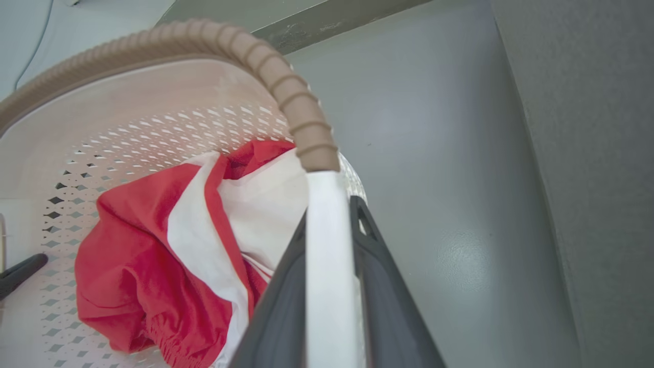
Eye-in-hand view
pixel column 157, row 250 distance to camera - 0.21 metres
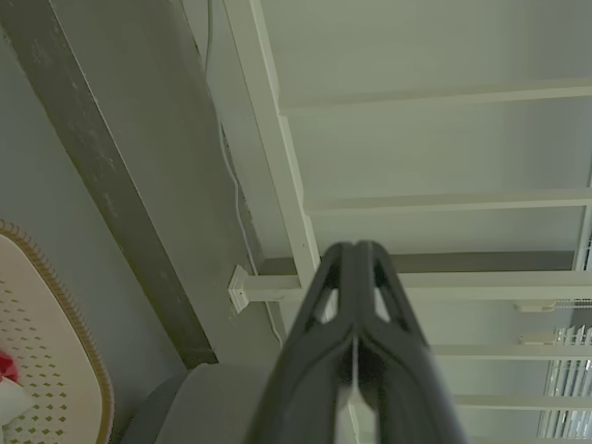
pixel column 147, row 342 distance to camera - 0.87 metres
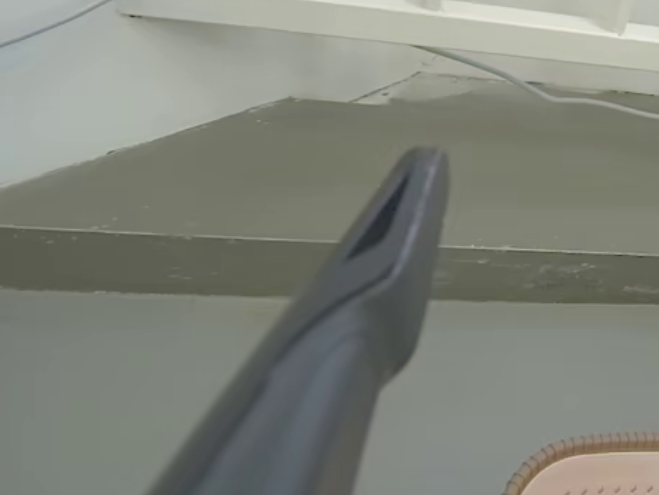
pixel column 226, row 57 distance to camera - 0.82 metres
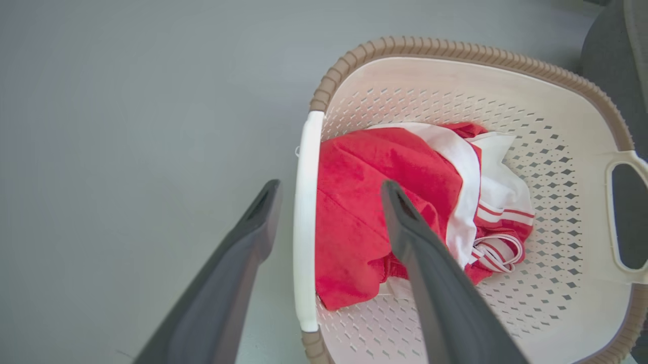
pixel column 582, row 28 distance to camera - 0.32 metres
